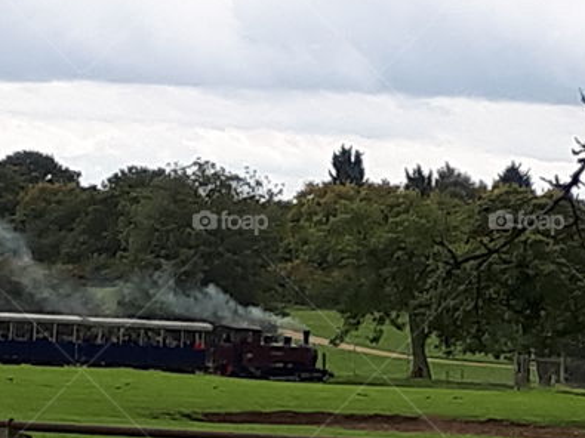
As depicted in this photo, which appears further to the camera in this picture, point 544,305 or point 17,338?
point 17,338

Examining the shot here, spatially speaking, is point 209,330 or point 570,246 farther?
point 209,330

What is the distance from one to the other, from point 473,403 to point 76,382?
12300mm

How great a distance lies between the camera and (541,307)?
498 inches

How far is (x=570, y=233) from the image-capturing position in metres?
7.30

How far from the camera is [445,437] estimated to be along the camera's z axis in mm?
44336

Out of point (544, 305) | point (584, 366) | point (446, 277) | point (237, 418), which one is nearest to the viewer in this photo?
point (446, 277)

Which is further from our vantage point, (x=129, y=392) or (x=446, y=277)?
(x=129, y=392)

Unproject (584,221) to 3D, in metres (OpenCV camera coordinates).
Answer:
(1.10, 0.01, 7.36)

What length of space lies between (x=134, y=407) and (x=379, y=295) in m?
16.9

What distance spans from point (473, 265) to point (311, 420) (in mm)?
43968

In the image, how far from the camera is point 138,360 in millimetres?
76239

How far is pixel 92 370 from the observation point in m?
69.0

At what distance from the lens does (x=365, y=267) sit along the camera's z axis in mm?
64245

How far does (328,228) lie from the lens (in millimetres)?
75281

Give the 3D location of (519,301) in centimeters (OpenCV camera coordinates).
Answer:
(104, 38, 890)

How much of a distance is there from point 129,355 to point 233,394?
1841 cm

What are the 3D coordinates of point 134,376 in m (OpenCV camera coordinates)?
(-5.46, 5.43, 66.13)

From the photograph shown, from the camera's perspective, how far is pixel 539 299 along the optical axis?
11219 mm

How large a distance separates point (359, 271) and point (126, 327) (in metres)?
15.2

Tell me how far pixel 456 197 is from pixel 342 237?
4.97 m

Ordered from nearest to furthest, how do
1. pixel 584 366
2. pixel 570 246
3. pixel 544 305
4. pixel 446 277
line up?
pixel 446 277 < pixel 570 246 < pixel 544 305 < pixel 584 366

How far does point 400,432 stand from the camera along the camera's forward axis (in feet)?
158
